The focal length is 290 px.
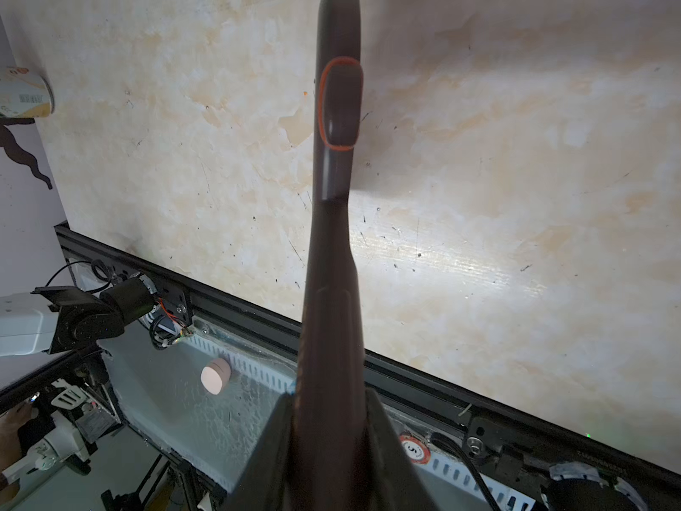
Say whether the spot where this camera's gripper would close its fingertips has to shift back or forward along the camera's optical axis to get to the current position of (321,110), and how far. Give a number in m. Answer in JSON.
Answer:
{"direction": "forward", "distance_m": 0.021}

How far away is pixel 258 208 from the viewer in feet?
1.070

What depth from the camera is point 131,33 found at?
1.025 feet

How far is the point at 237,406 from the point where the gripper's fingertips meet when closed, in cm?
47.7

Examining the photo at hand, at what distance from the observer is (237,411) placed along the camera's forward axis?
19.76 inches

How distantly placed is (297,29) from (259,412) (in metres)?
0.492

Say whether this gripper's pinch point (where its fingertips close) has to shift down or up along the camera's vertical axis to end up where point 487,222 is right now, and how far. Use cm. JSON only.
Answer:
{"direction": "up", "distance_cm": 7.2}

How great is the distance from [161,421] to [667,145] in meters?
0.915

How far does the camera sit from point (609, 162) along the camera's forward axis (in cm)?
18.9

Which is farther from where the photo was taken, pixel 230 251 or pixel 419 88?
pixel 230 251

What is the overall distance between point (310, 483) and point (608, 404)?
0.957ft

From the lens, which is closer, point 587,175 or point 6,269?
point 587,175

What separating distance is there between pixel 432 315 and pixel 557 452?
152 mm

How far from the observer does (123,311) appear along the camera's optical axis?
16.71 inches

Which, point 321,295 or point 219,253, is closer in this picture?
point 321,295

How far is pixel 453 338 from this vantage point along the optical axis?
0.282m

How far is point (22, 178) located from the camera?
20.64 inches

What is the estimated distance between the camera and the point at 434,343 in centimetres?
29.3

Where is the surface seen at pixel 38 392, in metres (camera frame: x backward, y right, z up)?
(-0.615, -0.672, -0.286)

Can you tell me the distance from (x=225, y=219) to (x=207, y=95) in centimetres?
13.3

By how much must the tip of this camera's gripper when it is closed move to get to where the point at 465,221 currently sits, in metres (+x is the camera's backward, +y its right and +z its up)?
(-0.142, 0.107, 0.073)

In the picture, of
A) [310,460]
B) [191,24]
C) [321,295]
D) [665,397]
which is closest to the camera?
[310,460]

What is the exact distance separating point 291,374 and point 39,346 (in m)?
0.316

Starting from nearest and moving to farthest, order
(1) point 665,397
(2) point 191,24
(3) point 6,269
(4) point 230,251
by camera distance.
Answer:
(1) point 665,397 < (2) point 191,24 < (4) point 230,251 < (3) point 6,269

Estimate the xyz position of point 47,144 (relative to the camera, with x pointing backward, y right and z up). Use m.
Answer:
(-0.483, -0.530, 0.187)

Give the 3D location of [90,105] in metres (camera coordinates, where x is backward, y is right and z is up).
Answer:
(-0.391, -0.366, 0.205)

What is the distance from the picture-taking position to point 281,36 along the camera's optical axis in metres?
0.244
